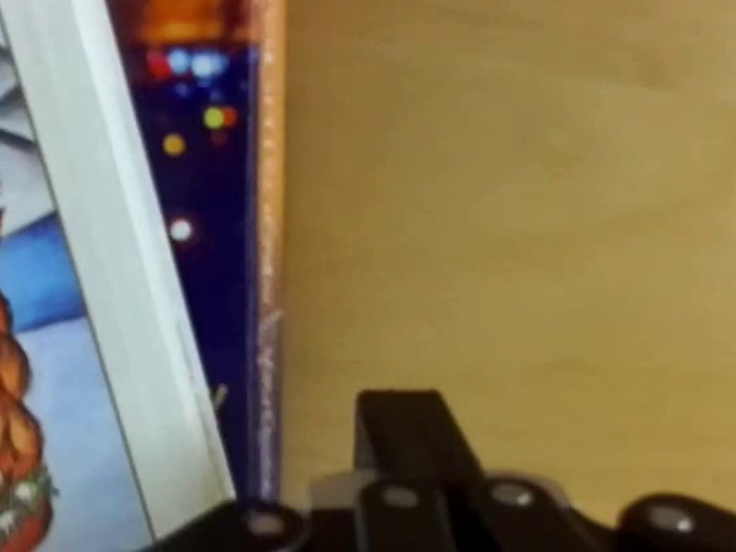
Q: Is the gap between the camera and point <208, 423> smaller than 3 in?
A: no
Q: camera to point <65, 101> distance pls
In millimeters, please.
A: 151 mm
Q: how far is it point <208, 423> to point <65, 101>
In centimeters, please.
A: 6 cm
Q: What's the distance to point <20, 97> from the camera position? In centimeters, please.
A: 15 cm
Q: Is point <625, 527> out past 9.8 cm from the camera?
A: yes
